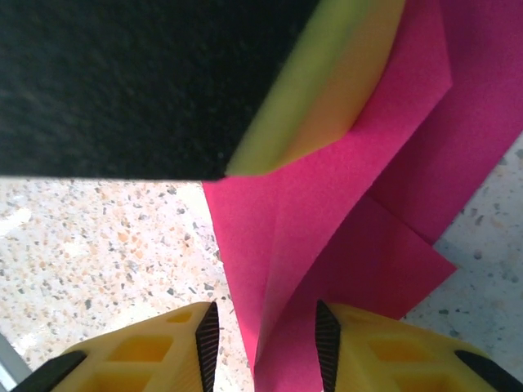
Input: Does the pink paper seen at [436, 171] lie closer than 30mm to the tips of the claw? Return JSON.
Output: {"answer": false}
